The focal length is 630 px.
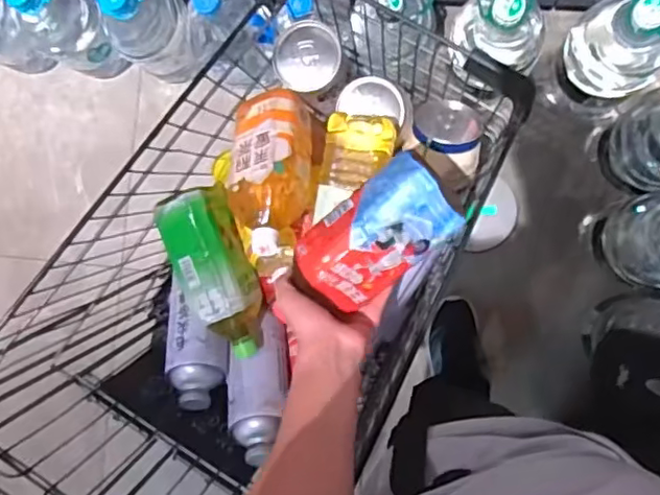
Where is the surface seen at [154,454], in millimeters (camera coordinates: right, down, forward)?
(-213, 251, 754)

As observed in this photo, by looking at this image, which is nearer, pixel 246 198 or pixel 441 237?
pixel 441 237

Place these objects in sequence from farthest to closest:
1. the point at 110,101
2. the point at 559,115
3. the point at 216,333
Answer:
the point at 110,101 → the point at 559,115 → the point at 216,333

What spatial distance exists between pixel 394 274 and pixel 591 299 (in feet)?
3.036

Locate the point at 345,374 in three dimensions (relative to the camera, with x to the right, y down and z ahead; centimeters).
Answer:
(1.4, 11.7, 57.6)

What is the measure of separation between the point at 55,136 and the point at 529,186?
1168mm

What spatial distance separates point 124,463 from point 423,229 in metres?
0.437

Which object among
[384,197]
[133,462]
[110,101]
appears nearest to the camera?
[384,197]

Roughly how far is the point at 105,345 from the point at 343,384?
0.499 metres

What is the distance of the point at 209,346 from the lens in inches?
32.76

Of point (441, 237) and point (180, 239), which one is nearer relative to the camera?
point (441, 237)

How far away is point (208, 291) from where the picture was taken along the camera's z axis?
782 millimetres

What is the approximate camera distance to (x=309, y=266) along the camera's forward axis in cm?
63.8

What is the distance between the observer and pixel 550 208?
1.405 metres

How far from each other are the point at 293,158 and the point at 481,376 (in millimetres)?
767

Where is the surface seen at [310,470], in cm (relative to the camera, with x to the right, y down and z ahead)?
(-1.5, 17.5, 49.0)

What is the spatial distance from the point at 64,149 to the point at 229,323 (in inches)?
40.53

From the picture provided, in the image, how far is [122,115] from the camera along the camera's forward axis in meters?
1.565

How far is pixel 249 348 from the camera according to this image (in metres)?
0.810

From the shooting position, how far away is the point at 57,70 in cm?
155.9

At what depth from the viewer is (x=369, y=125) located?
0.727 metres

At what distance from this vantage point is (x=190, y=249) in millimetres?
784

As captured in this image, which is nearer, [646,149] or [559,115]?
[646,149]
